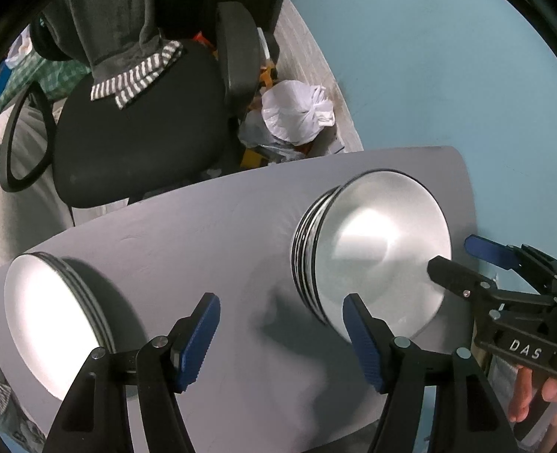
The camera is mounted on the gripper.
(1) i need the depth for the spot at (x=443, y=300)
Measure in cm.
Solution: 24.7 cm
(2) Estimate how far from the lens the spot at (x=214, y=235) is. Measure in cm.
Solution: 19.6 cm
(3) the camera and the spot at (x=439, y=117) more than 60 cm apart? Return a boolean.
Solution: False
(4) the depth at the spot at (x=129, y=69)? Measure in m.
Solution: 0.346 m
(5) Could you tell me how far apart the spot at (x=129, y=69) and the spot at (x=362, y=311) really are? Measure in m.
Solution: 0.610 m
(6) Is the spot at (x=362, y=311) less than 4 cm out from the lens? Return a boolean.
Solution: False
